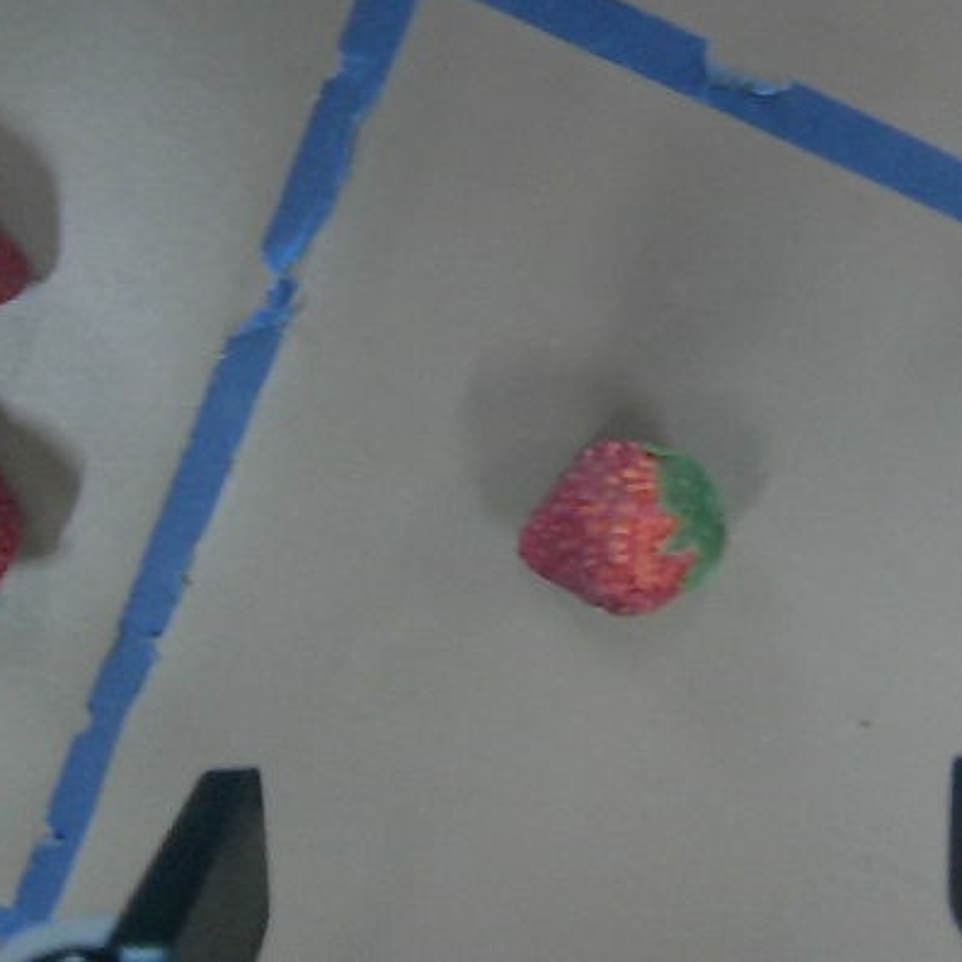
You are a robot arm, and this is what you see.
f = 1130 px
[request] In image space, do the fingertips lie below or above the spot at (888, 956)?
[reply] above
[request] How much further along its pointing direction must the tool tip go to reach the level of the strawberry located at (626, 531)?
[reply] 3.9 cm
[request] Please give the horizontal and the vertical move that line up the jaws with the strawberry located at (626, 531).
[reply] right by 0.7 cm / up by 2.8 cm
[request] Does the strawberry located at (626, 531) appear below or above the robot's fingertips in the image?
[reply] above
